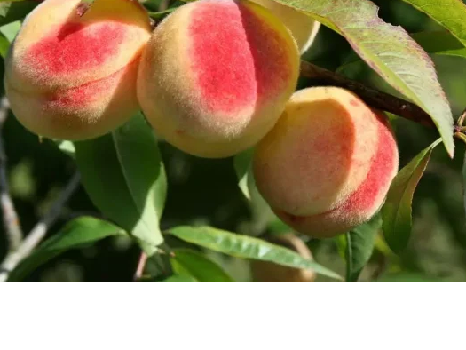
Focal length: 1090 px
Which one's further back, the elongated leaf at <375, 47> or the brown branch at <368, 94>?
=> brown branch
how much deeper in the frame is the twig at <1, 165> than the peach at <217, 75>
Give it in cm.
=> 28.5
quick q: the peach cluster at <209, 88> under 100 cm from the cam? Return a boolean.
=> true
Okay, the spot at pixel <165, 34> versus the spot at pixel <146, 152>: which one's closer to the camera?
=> spot at pixel <165, 34>
